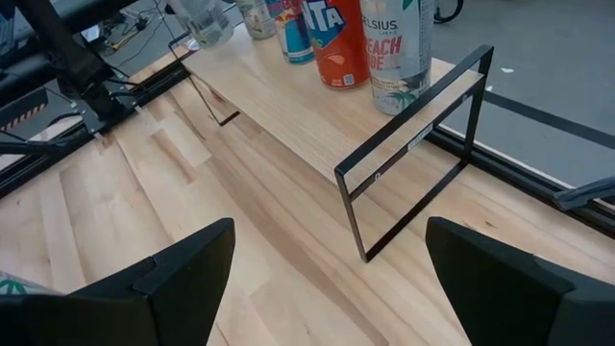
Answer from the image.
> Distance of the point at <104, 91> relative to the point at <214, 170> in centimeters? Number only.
36.9
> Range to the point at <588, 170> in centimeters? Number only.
123.7
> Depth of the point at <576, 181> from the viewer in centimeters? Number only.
122.4
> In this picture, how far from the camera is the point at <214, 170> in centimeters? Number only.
54.8
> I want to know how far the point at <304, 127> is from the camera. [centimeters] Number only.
33.9
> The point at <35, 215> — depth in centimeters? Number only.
60.3
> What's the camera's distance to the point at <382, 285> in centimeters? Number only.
35.9
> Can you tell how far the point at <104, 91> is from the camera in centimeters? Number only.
69.0
